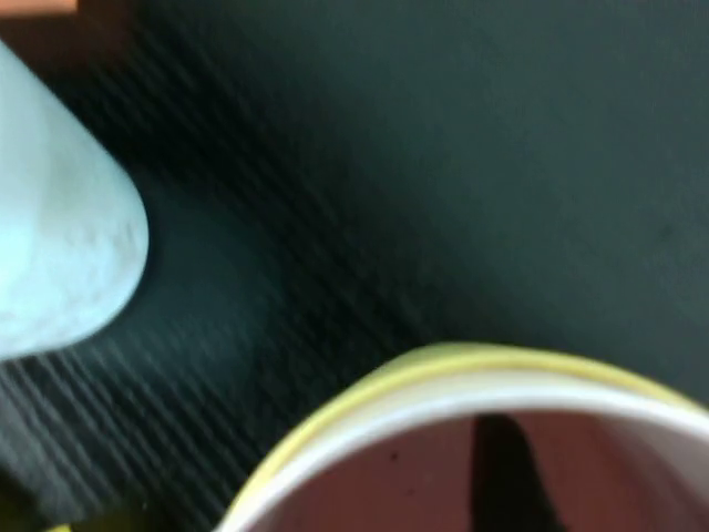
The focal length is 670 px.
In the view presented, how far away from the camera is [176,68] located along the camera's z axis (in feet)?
0.629

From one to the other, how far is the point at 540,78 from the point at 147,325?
0.415 ft

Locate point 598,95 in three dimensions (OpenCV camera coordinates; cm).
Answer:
(6.8, -4.8, 18.1)

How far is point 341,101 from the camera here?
0.186m

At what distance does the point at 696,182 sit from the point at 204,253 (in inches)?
5.16

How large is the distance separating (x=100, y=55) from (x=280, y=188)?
66 millimetres

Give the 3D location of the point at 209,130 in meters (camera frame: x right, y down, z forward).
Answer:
(-0.038, -0.040, 0.189)

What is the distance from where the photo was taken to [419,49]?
187mm

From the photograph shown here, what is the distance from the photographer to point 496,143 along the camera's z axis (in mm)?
180

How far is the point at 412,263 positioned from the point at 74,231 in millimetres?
84

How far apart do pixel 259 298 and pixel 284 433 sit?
0.037 metres

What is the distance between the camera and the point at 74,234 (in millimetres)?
140

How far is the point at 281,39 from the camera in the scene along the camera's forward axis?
0.190 m

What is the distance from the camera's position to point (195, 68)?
0.628 feet

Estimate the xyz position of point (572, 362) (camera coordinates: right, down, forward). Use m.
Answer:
(0.058, 0.023, 0.172)

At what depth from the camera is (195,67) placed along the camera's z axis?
0.628ft

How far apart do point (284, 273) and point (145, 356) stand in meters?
0.044

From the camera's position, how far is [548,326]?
174mm
